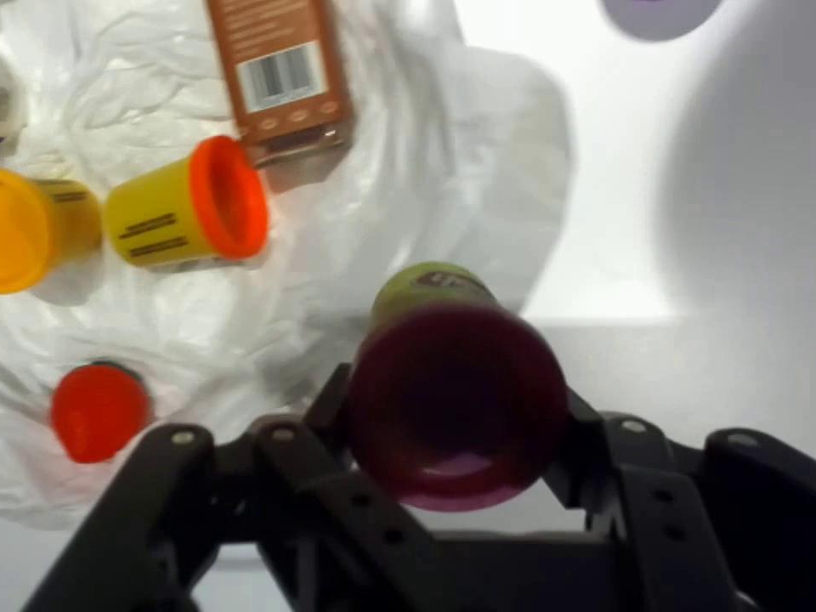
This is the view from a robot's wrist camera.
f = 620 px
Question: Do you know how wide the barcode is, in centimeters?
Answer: 1.7

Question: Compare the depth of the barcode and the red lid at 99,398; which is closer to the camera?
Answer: barcode

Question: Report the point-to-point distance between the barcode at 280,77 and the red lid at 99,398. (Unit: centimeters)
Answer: 16.6

